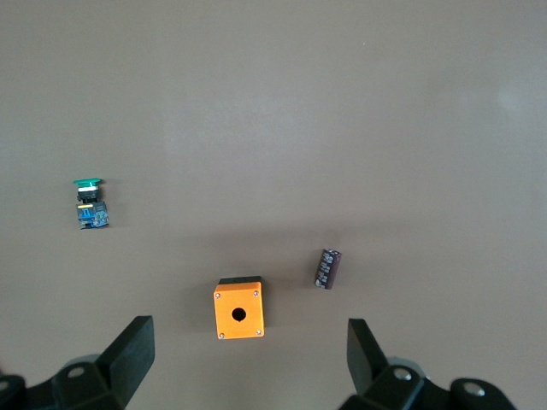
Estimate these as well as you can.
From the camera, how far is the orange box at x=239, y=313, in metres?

0.521m

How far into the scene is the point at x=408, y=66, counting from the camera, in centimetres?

52.7cm

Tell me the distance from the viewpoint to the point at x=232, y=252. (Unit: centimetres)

56.1cm

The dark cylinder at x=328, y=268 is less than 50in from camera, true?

Yes

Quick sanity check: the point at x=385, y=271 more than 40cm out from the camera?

Yes

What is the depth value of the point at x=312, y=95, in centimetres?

53.0cm

